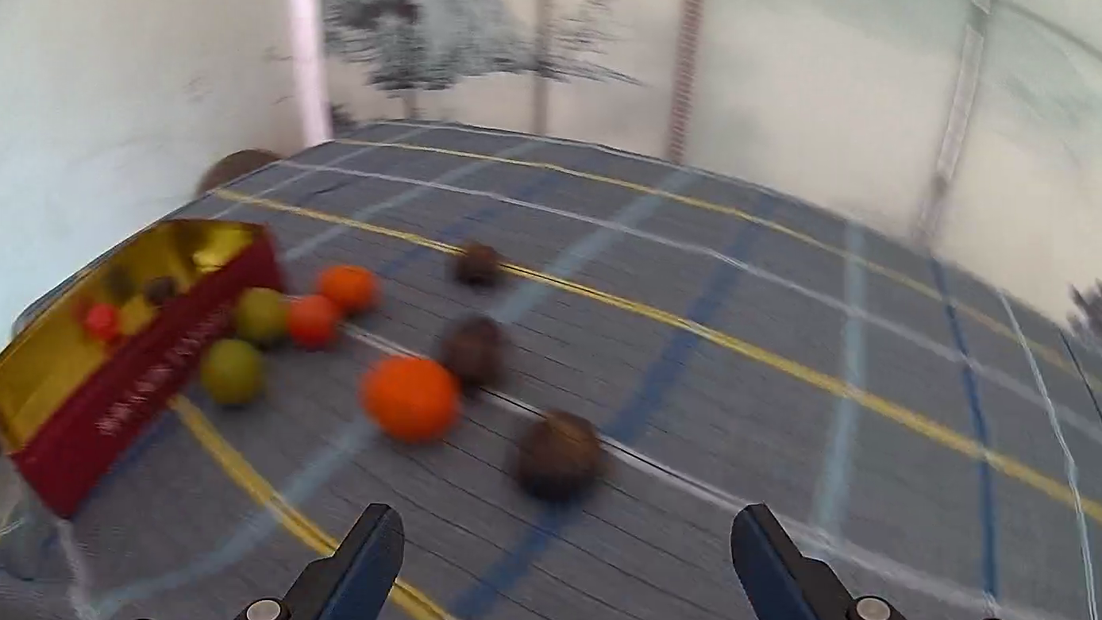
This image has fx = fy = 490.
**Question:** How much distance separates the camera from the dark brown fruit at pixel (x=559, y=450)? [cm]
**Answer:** 18.9

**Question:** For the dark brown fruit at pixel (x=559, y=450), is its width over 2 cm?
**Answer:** Yes

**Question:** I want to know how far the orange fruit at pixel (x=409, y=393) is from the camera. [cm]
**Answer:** 20.1

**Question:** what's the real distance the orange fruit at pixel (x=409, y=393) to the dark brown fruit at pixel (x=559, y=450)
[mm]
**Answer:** 69

